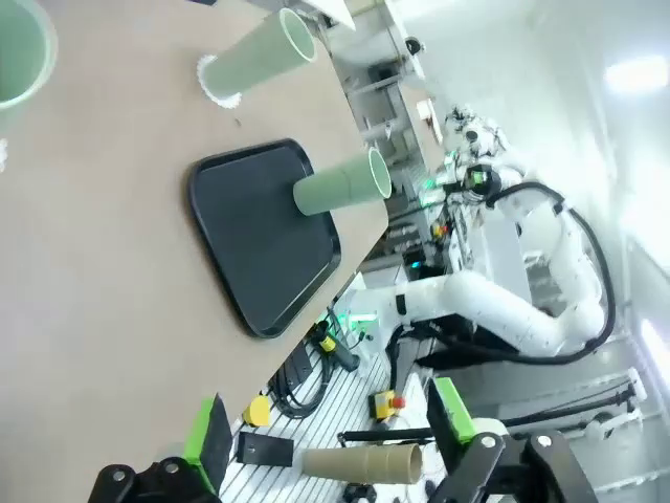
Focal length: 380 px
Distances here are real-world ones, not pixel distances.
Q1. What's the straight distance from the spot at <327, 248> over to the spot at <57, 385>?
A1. roughly 55.5 cm

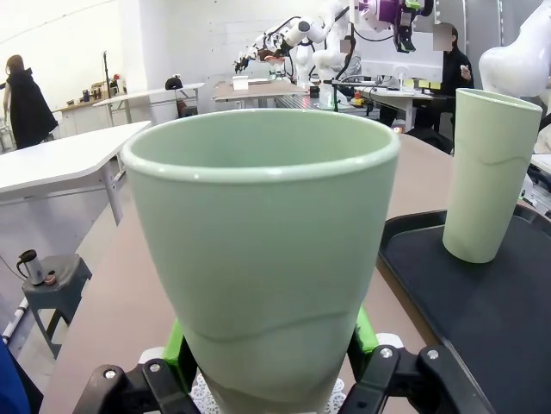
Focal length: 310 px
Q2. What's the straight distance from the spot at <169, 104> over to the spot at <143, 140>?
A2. roughly 387.5 cm

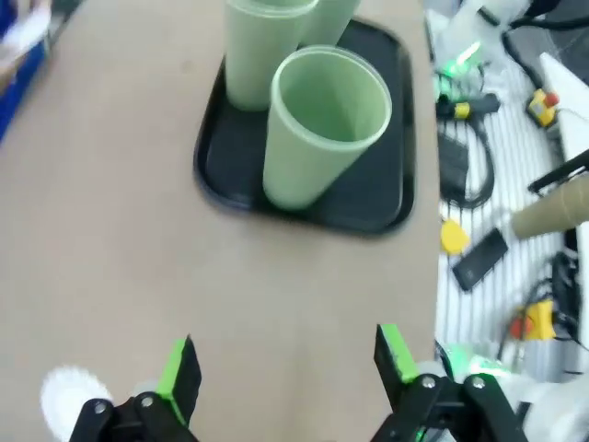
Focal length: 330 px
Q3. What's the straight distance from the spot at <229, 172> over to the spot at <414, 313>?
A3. roughly 26.1 cm

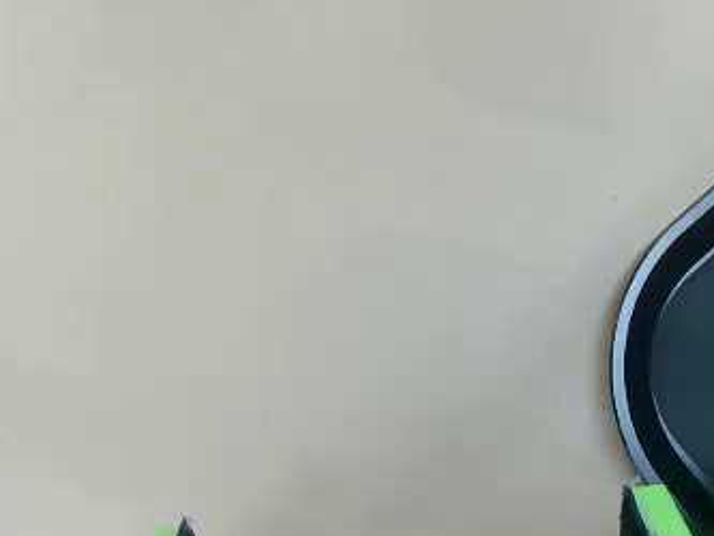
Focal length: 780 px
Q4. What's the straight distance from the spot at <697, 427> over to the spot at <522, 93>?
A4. roughly 12.5 cm

